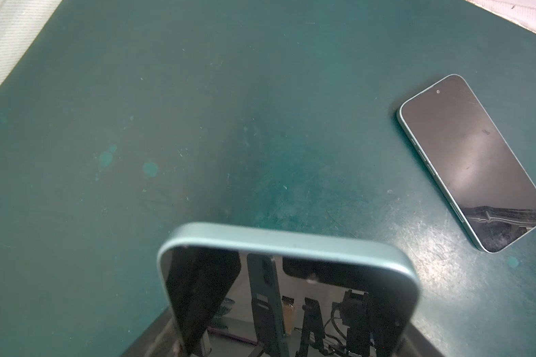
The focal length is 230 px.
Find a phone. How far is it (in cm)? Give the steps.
Location: (493, 195)
Endpoints: (438, 184), (506, 142)
Apparent size = sqrt((506 - 438)^2 + (184 - 142)^2) = 80 px
True size: about 7.7 cm
Distance = focal length * true size / apparent size = 230 * 7.7 / 80 = 22.1 cm
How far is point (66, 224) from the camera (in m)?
0.212
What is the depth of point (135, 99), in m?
0.229
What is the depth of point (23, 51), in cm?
24.1
